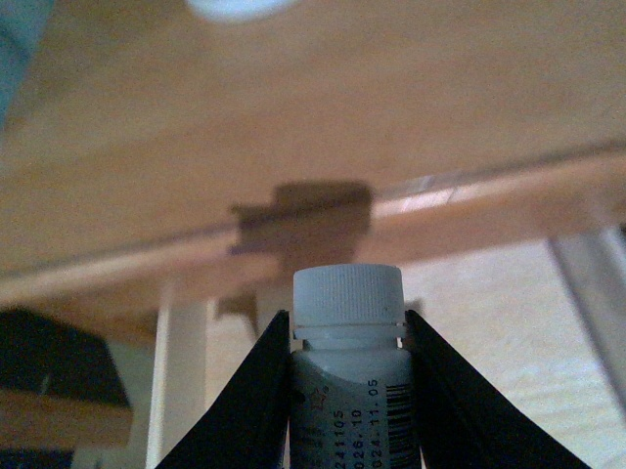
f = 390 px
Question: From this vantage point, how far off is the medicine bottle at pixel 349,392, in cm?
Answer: 7.6 cm

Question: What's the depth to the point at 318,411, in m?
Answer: 0.076 m

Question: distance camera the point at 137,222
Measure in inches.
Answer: 8.1 in

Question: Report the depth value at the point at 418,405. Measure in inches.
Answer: 3.4 in

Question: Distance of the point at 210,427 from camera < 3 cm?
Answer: nope

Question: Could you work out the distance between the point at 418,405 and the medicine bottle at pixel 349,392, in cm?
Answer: 2.1 cm

